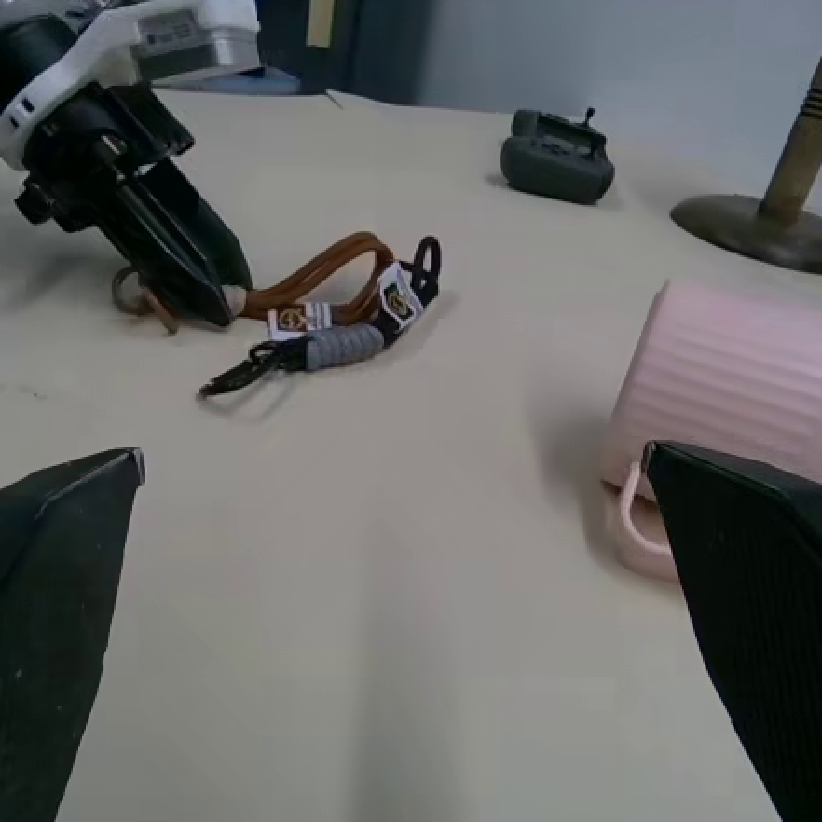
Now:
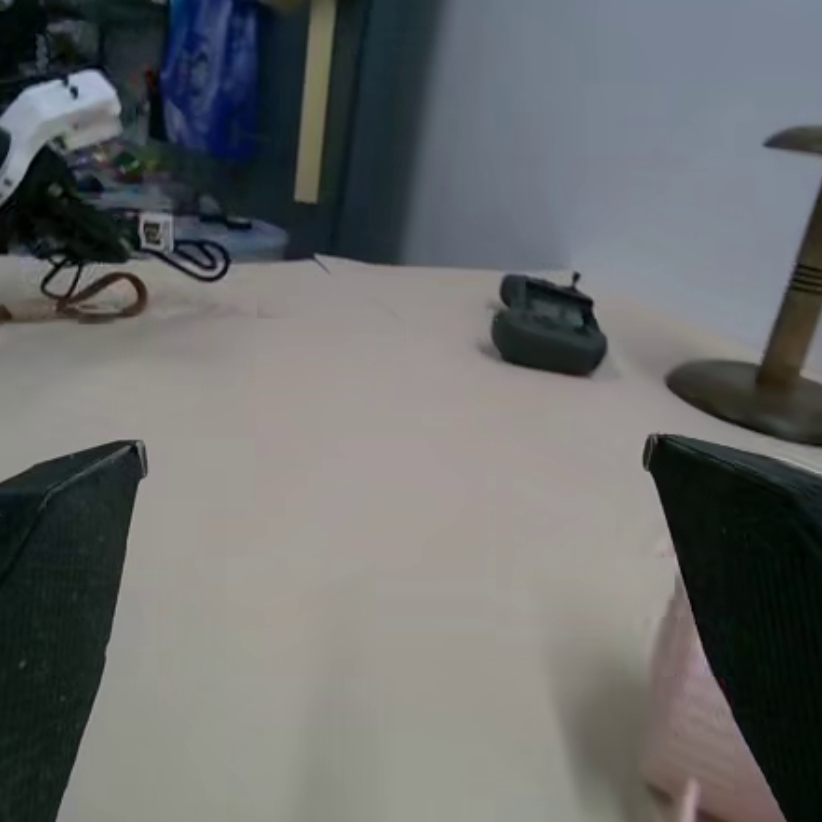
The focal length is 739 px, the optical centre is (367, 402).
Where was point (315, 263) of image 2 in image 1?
[328, 99]
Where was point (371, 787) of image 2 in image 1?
[367, 478]
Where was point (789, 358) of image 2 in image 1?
[794, 188]
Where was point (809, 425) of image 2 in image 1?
[807, 253]
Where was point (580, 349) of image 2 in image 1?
[587, 175]
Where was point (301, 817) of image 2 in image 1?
[307, 492]
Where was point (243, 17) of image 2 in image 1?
out of view
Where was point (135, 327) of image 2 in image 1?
hidden
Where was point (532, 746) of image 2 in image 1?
[509, 460]
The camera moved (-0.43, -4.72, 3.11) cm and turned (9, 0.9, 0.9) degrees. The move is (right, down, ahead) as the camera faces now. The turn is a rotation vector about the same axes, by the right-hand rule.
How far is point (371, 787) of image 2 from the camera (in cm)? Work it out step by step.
Same point in image 1: (367, 478)
Lens distortion: small
Without the rotation = (367, 478) rotated by (-9, -0.9, -0.9) degrees = (357, 598)
Parallax in y = 598 - 787 = -189 px
Pixels from centre = 598 - 402 = 196 px
Depth = (focal length × move down - pixels from centre × move ahead) / parallax = (739 × (-4.72) - 196 × 3.11) / (-189) = (-3488.08 - 609.56) / (-189) = -4097.64 / (-189) = 21.7 cm
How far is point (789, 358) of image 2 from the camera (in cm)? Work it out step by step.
Same point in image 1: (794, 188)
Lens distortion: small
Without the rotation = (794, 188) rotated by (-9, -0.9, -0.9) degrees = (763, 304)
Parallax in y = 304 - 358 = -54 px
Pixels from centre = 304 - 402 = -98 px
Depth = (focal length × move down - pixels from centre × move ahead) / parallax = (739 × (-4.72) - (-98) × 3.11) / (-54) = (-3488.08 - (-304.78)) / (-54) = -3183.3 / (-54) = 59.0 cm
